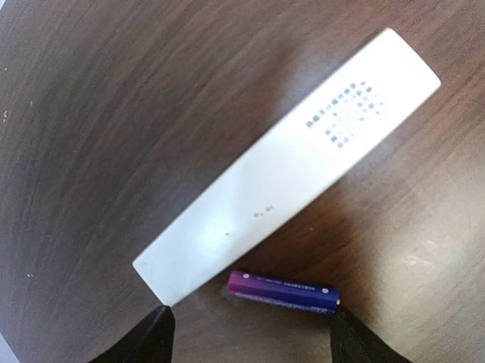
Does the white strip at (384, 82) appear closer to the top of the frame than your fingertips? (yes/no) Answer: Yes.
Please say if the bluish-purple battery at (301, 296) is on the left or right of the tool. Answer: Should be right.
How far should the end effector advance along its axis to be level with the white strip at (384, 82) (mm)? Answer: 22 mm.
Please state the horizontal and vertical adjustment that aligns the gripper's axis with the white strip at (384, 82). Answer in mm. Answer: You'd move 46 mm to the right and 89 mm up.
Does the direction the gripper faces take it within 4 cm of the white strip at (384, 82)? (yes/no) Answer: No.
